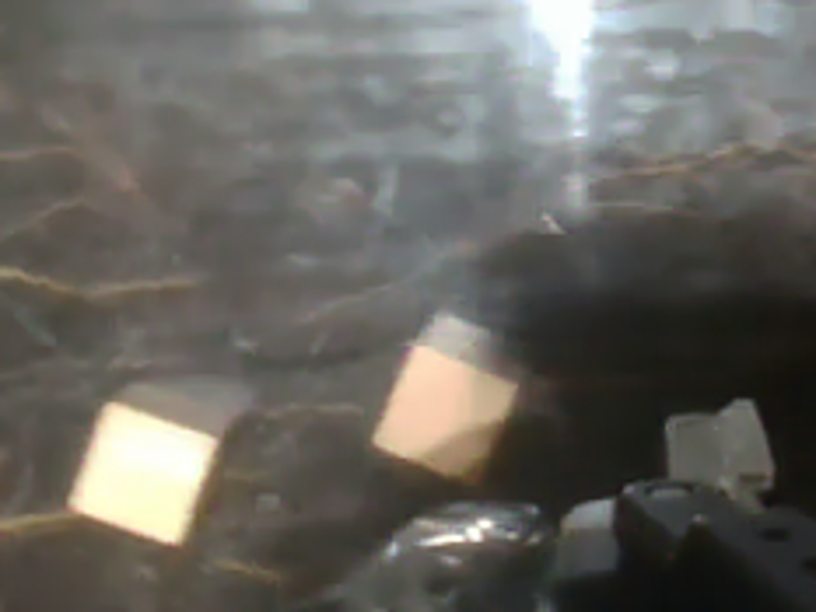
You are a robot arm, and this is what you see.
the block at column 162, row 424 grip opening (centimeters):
2
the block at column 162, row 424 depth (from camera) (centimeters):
27
